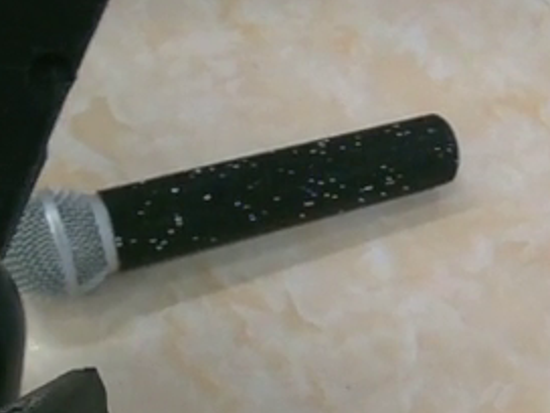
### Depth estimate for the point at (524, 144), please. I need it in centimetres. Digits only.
51.1

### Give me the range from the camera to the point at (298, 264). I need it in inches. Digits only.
17.7

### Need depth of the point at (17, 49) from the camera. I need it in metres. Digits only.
0.157

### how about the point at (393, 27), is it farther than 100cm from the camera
No.

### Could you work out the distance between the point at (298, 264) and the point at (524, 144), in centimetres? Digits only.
16.4

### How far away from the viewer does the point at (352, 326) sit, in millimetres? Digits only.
432

